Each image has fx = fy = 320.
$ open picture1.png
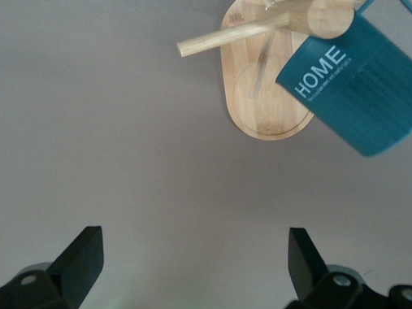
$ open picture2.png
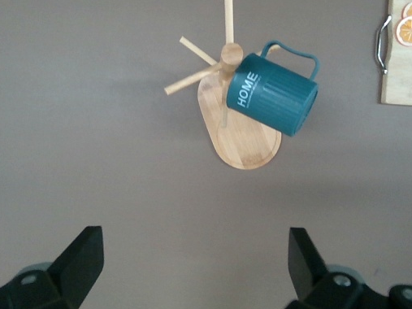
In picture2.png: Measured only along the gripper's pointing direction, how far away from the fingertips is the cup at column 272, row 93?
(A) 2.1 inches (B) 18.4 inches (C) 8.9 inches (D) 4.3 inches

(C)

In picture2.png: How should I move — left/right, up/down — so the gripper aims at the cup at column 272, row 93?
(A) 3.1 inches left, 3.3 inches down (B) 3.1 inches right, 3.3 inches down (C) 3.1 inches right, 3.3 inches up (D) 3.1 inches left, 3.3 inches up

(C)

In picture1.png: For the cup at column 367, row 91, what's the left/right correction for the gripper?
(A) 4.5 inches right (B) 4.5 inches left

(A)

